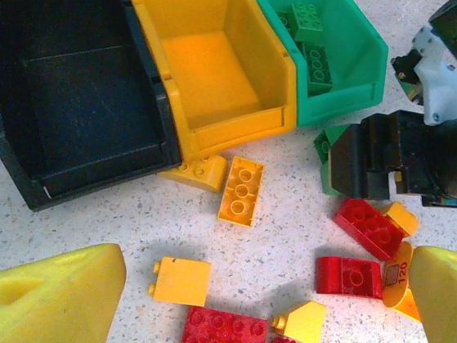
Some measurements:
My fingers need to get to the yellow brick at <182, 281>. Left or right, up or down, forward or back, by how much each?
2.5 in to the left / 5.1 in down / 3.9 in forward
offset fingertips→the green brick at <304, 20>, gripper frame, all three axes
1.7 in to the right / 1.4 in up / 13.4 in forward
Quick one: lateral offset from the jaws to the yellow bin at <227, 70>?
1.8 in to the left
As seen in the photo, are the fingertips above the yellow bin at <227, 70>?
no
